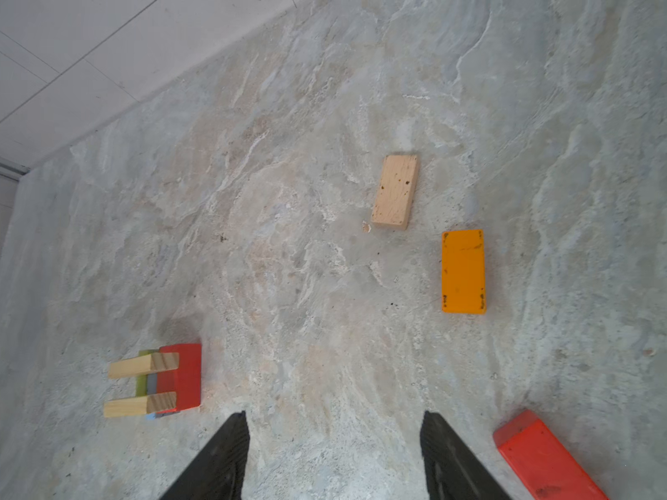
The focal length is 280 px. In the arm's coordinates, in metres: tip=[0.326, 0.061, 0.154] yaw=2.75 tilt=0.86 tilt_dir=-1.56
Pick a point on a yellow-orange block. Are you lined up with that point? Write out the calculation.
Yellow-orange block: at (463, 270)
Spot straight below the gripper: (406, 392)
Gap right in the picture ≈ 0.051 m
Gap up in the picture ≈ 0.081 m
Picture right, in the arm's axes = (cos(yaw), sin(yaw)) = (cos(2.75), sin(2.75)) = (-0.924, 0.382)
Picture up, in the arm's axes = (-sin(yaw), cos(yaw)) = (-0.382, -0.924)
Move = gap right * picture right + gap up * picture up = 0.051 * (-0.924, 0.382) + 0.081 * (-0.382, -0.924) = (-0.078, -0.055) m
Goal = tip + move = (0.326, 0.061) + (-0.078, -0.055) = (0.248, 0.006) m
Distance to move = sqrt((-0.078)^2 + (-0.055)^2) = 0.095 m
Lined up (within 0.02 m)? 0.095 >= 0.02, so no
